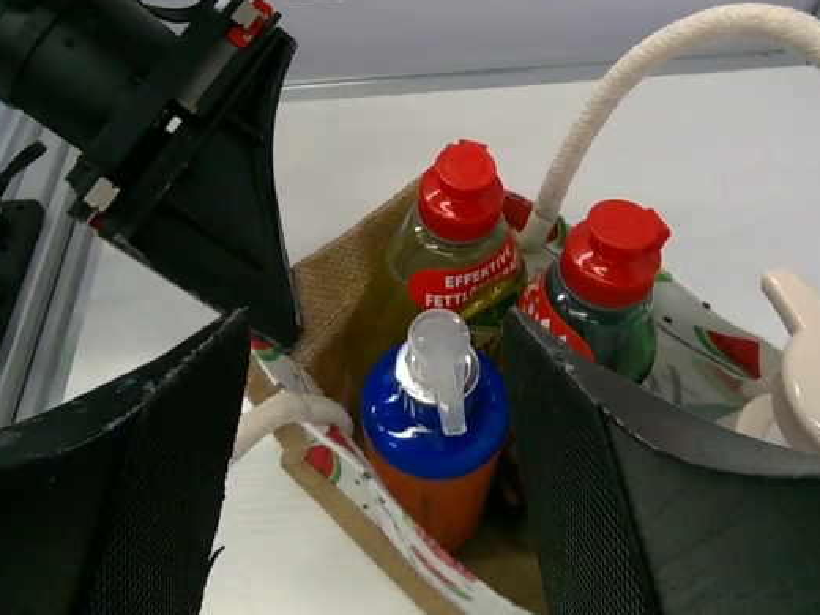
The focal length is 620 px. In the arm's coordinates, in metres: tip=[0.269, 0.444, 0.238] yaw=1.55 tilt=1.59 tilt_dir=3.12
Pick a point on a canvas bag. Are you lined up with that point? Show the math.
Canvas bag: pixel (713, 366)
Spot straight below the gripper: (374, 477)
Gap right in the image ≈ 0.133 m
Gap up in the image ≈ 0.039 m
Image right, in the arm's axes = (cos(yaw), sin(yaw)) = (cos(1.55), sin(1.55)) = (0.021, 1.000)
Image up, in the arm's axes = (-sin(yaw), cos(yaw)) = (-1.000, 0.021)
Move = gap right × image right + gap up × image up = 0.133 × (0.021, 1.000) + 0.039 × (-1.000, 0.021) = (-0.036, 0.134) m
Target = tip + move = (0.269, 0.444) + (-0.036, 0.134) = (0.233, 0.578) m
Length of the move = √((-0.036)² + 0.134²) = 0.139 m
Lined up (within 0.02 m)? 0.139 ≥ 0.02, so no
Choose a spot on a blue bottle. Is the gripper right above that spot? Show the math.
Blue bottle: pixel (432, 395)
Spot straight below the gripper: (374, 477)
Gap right in the image ≈ 0.019 m
Gap up in the image ≈ 0.011 m
Image right, in the arm's axes = (cos(yaw), sin(yaw)) = (cos(1.55), sin(1.55)) = (0.021, 1.000)
Image up, in the arm's axes = (-sin(yaw), cos(yaw)) = (-1.000, 0.021)
Move = gap right × image right + gap up × image up = 0.019 × (0.021, 1.000) + 0.011 × (-1.000, 0.021) = (-0.011, 0.019) m
Target = tip + move = (0.269, 0.444) + (-0.011, 0.019) = (0.258, 0.463) m
Length of the move = √((-0.011)² + 0.019²) = 0.022 m
Lined up (within 0.02 m)? 0.022 ≥ 0.02, so no
